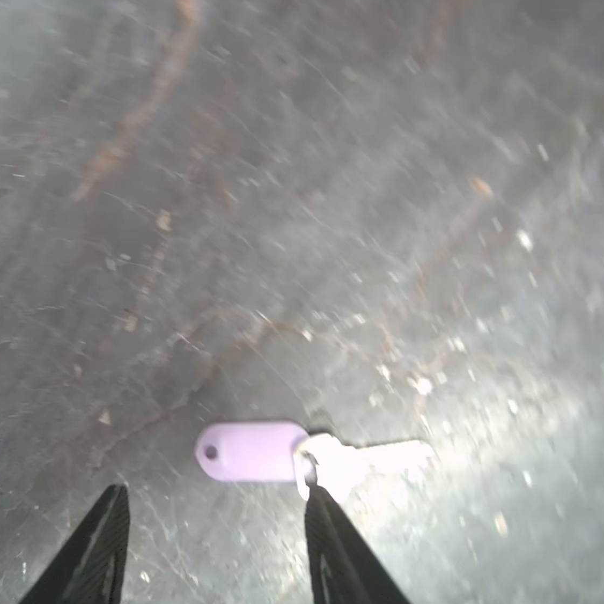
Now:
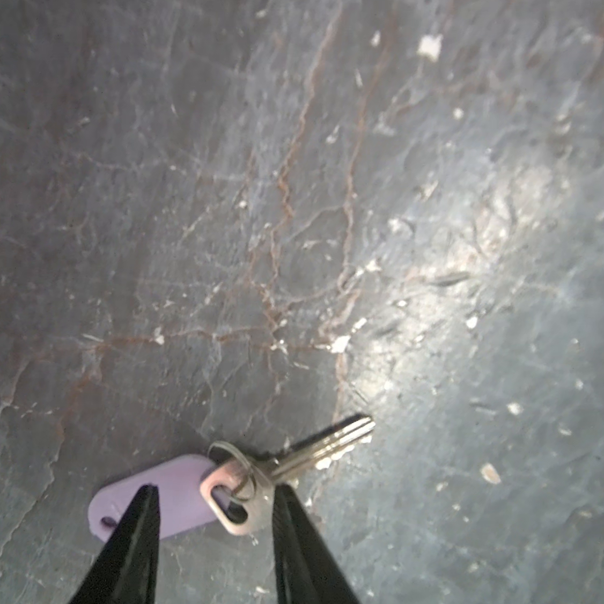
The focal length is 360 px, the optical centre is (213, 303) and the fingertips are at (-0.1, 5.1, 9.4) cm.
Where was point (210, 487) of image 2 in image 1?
[300, 451]
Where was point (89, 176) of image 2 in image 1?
[308, 224]
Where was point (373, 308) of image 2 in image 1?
[453, 372]
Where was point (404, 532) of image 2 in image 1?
[426, 550]
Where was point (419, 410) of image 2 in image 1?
[463, 452]
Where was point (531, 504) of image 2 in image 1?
[525, 561]
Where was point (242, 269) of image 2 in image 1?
[377, 312]
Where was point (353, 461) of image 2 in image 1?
[407, 475]
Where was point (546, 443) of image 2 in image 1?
[545, 517]
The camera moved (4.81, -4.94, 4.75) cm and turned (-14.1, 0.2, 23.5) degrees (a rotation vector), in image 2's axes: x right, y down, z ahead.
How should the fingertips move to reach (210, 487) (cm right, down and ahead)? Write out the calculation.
In image 1: (300, 451)
Lens distortion: small
Corrected for the turn = (300, 451) rotated by (14.1, -0.2, -23.5) degrees = (326, 314)
Shift in y = 314 − 487 = -173 px
Pixels from centre = 314 − 303 = 11 px
Depth = (focal length × move down − pixels from centre × move ahead) ÷ shift = (360 × (-4.94) − 11 × 4.75) ÷ (-173) = (-1778.4 − 52.25) ÷ (-173) = -1830.65 ÷ (-173) = 10.6 cm
Right of the camera ≈ -0.1 cm
Down from the camera ≈ 5.1 cm
From the fingertips = (right, down, depth) − fingertips = (-0.1, 5.1, 10.6) − (-0.1, 5.1, 9.4) = (0.0, 0.0, 1.2) cm
Would closing now pinch that exact spot? maybe
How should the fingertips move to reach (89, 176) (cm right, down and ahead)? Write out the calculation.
In image 1: (308, 224)
Lens distortion: small
Corrected for the turn = (308, 224) rotated by (14.1, -0.2, -23.5) degrees = (254, 90)
Shift in x = 254 − 89 = 165 px
Pixels from centre = 254 − 213 = 41 px
Depth = (focal length × move right − pixels from centre × move ahead) ÷ shift = (360 × 4.81 − 41 × 4.75) ÷ 165 = (1731.6 − 194.75) ÷ 165 = 1536.85 ÷ 165 = 9.3 cm
Right of the camera ≈ -3.2 cm
Down from the camera ≈ -3.1 cm
From the fingertips = (right, down, depth) − fingertips = (-3.2, -3.1, 9.3) − (-0.1, 5.1, 9.4) = (-3.1, -8.2, -0.1) cm
Would closing now pinch that exact spot? no
